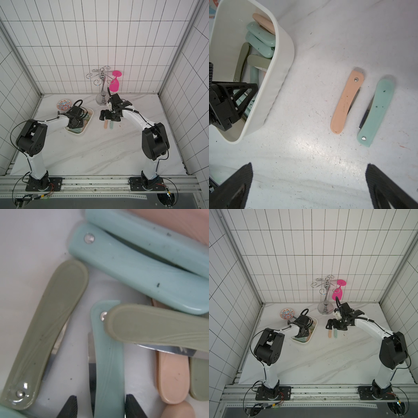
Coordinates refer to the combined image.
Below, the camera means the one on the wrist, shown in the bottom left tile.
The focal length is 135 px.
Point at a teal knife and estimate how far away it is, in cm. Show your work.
Pixel: (107, 360)
Edge pixels: (96, 372), (124, 371)
Span in pixels = √((124 − 96)² + (372 − 371)²) = 28 px
True span ≈ 1.7 cm
Distance = focal length × true span / span in pixels = 135 × 1.7 / 28 = 8.2 cm
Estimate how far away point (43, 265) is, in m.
0.090
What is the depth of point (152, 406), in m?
0.099
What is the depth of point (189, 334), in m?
0.080
